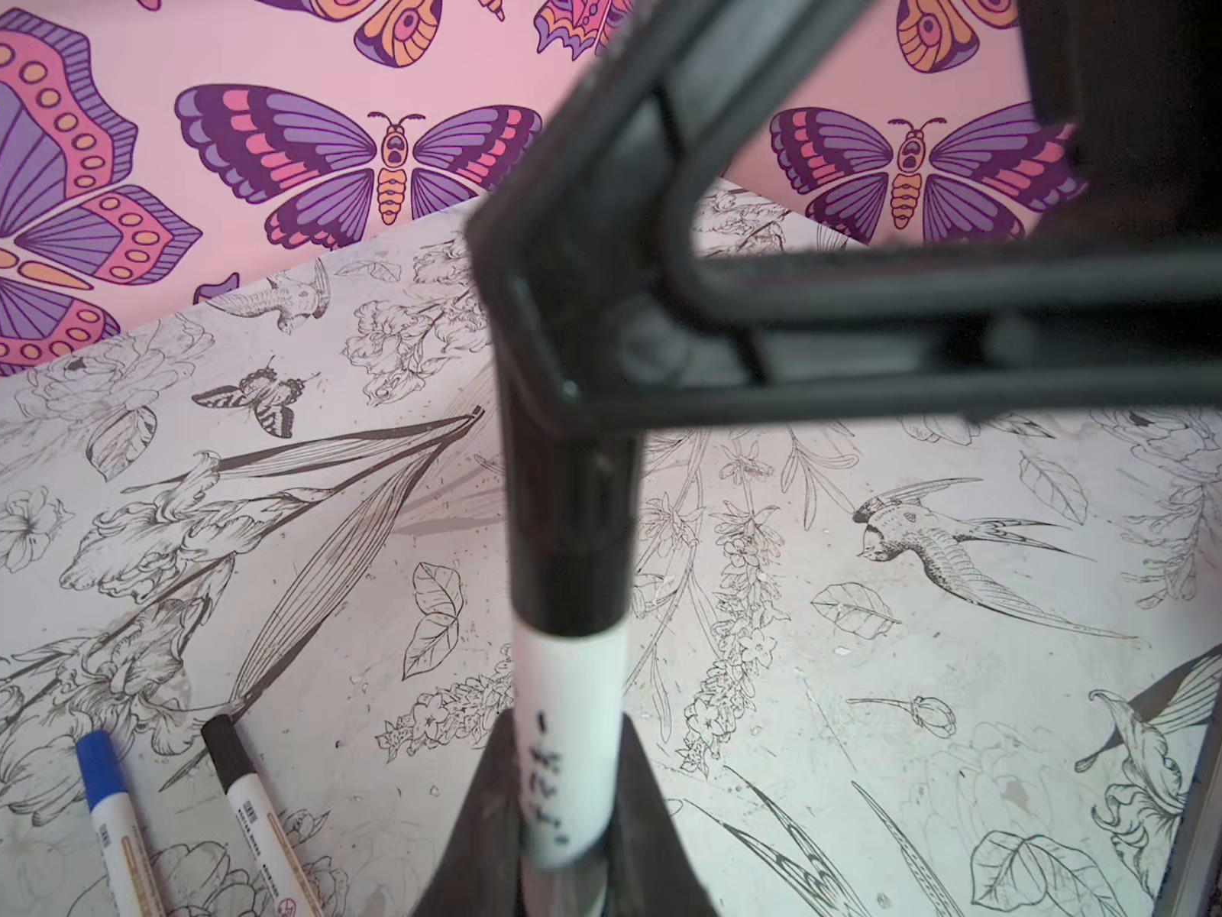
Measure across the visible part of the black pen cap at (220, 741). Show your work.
Actual size ≈ 3.1 cm
Endpoints: (210, 719), (239, 778)
Apparent size = √((239 - 210)² + (778 - 719)²) = 66 px
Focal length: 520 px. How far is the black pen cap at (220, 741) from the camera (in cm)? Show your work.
Distance from the camera = focal length × actual size / apparent size = 520 × 3.1 / 66 = 24.4 cm
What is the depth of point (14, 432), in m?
0.384
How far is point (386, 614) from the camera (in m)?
0.304
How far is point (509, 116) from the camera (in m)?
0.605
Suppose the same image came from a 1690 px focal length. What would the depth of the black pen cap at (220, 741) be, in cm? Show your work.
Distance from the camera = focal length × actual size / apparent size = 1690 × 3.1 / 66 = 79.4 cm
